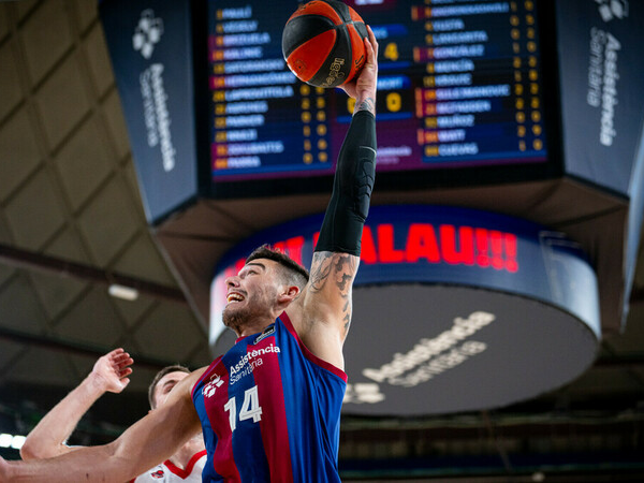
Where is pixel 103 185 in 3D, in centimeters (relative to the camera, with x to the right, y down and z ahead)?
(-301, -78, 1313)

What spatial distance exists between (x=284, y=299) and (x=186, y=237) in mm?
5426

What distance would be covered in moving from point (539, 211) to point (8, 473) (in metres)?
6.39

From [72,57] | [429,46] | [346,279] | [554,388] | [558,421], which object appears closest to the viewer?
[346,279]

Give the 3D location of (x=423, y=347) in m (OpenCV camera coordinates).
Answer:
(0.97, 1.02, 9.26)

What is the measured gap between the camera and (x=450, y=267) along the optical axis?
831 cm

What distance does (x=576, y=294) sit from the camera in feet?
28.9

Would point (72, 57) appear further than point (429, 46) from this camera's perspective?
Yes

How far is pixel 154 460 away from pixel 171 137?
17.3 ft

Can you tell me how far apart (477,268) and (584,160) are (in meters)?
1.29

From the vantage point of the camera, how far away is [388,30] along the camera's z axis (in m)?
8.40

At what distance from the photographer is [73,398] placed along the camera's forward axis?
5121 millimetres

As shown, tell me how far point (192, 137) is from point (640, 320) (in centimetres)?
929

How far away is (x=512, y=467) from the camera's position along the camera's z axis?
18149 mm

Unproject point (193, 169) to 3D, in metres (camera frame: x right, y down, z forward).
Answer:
(-1.14, -0.64, 8.48)

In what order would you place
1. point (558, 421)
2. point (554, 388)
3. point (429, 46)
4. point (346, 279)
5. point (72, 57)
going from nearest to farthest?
1. point (346, 279)
2. point (429, 46)
3. point (554, 388)
4. point (72, 57)
5. point (558, 421)

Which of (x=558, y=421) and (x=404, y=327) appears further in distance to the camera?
(x=558, y=421)

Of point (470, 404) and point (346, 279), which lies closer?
point (346, 279)

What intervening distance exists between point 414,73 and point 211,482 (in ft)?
18.0

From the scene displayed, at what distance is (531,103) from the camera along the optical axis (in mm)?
8222

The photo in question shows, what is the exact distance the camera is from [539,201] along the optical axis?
858cm

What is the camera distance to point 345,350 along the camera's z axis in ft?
30.6

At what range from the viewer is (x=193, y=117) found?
8.48 metres
